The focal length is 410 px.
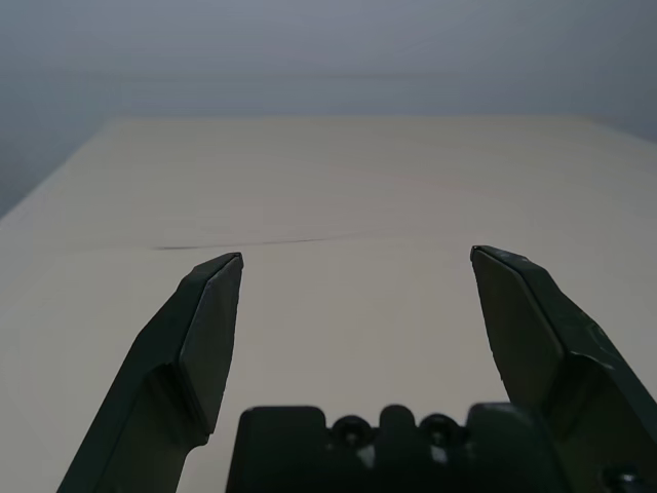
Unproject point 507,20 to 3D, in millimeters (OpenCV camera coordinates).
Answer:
(365, -465, 819)

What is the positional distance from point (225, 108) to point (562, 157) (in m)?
0.684

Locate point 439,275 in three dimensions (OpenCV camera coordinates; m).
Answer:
(0.112, 0.027, 0.408)

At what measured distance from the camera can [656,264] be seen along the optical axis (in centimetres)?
44.4

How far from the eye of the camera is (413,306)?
1.195 ft

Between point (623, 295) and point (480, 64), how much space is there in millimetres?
644

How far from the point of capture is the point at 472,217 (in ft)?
1.714

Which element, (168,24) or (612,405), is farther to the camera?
(168,24)

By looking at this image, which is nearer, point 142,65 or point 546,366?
point 546,366

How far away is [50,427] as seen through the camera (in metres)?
0.247

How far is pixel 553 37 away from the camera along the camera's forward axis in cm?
84.1

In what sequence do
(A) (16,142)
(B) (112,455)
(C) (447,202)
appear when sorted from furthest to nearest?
1. (A) (16,142)
2. (C) (447,202)
3. (B) (112,455)

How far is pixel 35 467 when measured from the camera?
22.6cm

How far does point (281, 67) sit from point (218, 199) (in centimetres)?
44.1

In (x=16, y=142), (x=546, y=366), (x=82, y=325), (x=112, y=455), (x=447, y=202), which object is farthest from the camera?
(x=16, y=142)

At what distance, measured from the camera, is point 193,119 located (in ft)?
2.893

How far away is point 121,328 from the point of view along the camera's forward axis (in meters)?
0.324

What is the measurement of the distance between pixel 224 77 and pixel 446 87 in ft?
1.563

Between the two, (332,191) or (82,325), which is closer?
(82,325)

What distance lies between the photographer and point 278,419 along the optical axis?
0.204ft

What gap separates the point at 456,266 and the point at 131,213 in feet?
1.265

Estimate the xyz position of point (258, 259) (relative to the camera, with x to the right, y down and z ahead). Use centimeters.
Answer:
(-7.2, 1.1, 42.0)

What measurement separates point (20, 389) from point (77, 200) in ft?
1.034
